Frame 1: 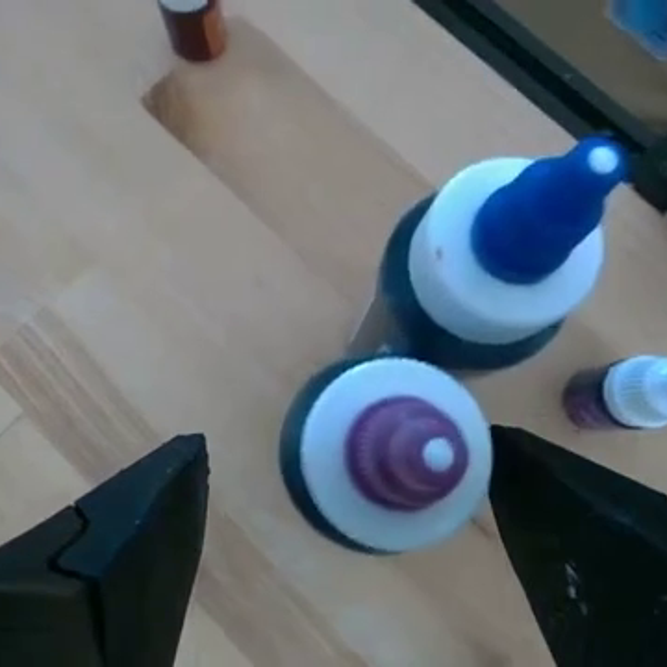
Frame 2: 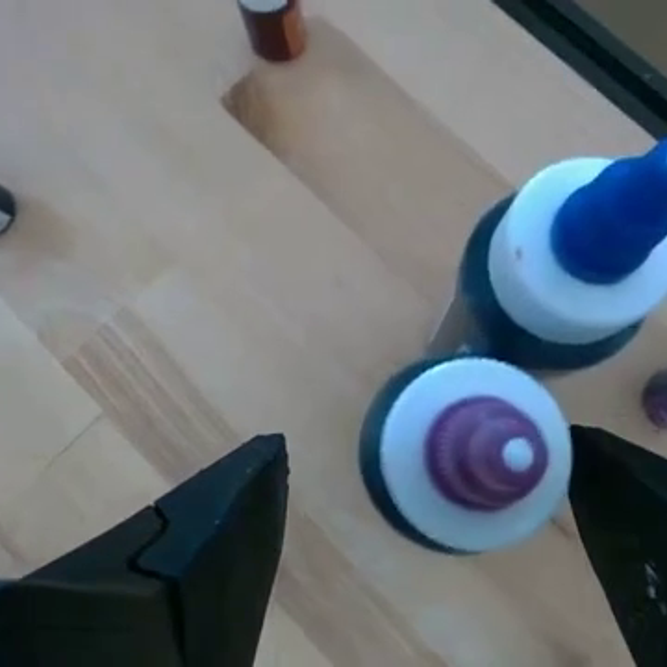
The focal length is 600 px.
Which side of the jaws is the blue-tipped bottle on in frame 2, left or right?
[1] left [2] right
[2]
